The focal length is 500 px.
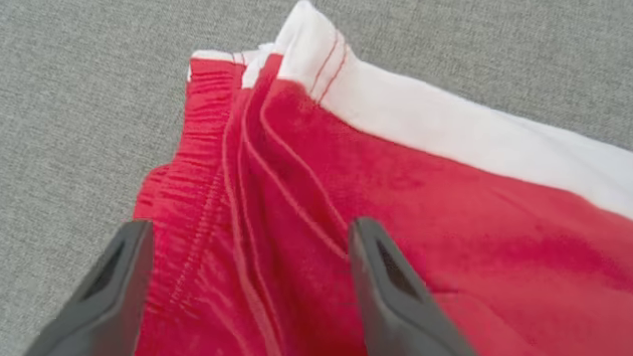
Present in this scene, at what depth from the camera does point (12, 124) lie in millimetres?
181

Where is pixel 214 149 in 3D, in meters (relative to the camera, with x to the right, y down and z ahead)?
(-0.028, -0.008, 0.134)

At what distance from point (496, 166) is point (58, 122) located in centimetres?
15.4

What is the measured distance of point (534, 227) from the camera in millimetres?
123

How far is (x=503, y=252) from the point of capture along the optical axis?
121 millimetres

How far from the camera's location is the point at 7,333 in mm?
163

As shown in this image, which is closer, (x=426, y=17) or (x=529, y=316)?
(x=529, y=316)

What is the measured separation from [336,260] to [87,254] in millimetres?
99

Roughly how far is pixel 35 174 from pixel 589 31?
21.5 centimetres

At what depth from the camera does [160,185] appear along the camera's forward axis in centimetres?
13.7

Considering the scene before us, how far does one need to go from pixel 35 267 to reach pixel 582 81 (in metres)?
0.21

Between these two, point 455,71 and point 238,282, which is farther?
point 455,71

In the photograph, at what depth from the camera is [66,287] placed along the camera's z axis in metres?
0.17

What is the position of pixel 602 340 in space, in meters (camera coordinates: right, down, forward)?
(0.065, 0.037, 0.119)

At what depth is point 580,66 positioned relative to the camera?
189 mm

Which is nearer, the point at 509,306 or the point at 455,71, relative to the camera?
the point at 509,306

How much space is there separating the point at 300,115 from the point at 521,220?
59mm

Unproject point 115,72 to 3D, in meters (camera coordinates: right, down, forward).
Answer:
(-0.079, -0.041, 0.186)

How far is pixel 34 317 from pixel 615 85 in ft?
0.73

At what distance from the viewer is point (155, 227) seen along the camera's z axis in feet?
0.42

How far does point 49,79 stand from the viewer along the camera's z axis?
18.6 centimetres
